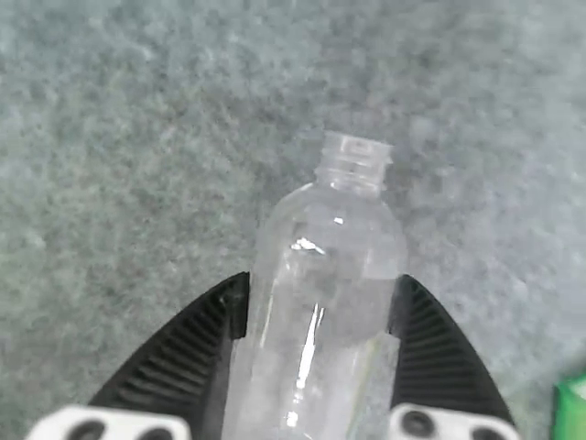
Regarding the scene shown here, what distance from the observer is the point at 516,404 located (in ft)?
0.64

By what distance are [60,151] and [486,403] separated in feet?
0.42

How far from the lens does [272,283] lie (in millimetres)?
138

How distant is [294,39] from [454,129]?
66 mm

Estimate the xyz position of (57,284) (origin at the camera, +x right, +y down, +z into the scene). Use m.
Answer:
(-0.076, 0.022, 0.137)

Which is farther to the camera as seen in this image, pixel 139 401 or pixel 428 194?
pixel 428 194

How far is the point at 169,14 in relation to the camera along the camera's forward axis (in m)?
0.12

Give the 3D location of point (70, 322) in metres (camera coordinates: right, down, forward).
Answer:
(-0.074, 0.035, 0.141)

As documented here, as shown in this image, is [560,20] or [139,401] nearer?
[139,401]

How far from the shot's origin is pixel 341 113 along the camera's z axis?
141 mm

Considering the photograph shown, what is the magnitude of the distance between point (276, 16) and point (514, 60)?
87mm

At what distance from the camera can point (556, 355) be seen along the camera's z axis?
191 millimetres

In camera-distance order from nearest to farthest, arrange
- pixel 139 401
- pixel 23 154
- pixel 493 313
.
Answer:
pixel 139 401 < pixel 23 154 < pixel 493 313

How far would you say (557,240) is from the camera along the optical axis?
0.17 metres

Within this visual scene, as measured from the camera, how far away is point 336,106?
14.0cm

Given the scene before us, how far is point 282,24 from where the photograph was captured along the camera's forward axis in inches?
5.12
